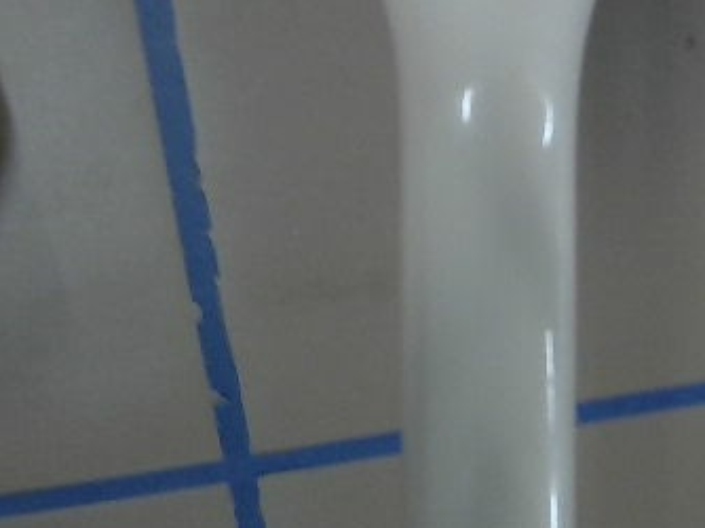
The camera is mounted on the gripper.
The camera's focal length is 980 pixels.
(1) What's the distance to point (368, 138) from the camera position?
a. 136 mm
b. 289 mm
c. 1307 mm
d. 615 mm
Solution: b
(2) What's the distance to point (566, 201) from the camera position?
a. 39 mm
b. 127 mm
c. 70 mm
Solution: b
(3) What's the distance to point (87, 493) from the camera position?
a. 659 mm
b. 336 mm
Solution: b
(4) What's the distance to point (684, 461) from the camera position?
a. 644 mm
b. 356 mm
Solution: b
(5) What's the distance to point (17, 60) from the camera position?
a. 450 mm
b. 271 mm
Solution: b
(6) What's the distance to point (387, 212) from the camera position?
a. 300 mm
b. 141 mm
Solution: a
